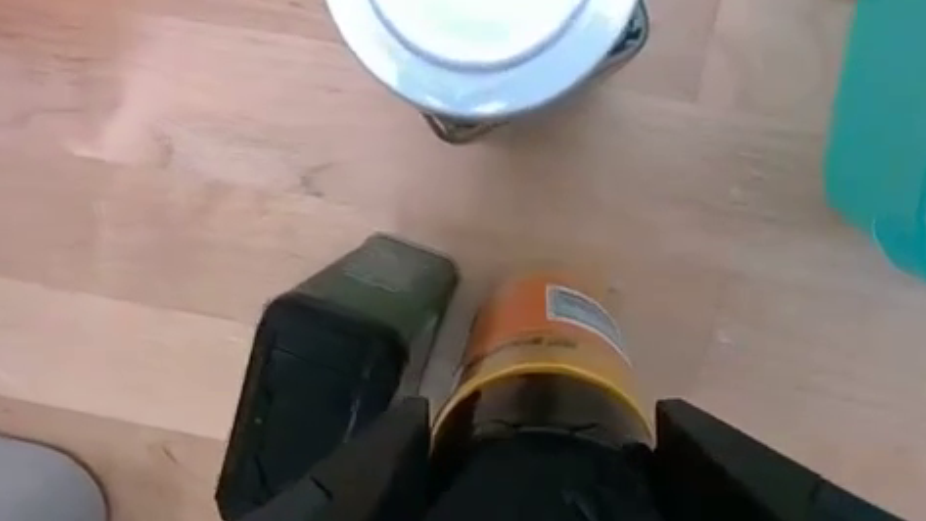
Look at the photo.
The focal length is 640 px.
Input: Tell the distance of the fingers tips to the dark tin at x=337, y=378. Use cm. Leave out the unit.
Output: 4.4
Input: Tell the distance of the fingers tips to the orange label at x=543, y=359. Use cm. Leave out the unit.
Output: 1.0
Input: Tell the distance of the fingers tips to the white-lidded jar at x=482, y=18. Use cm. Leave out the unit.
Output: 6.4
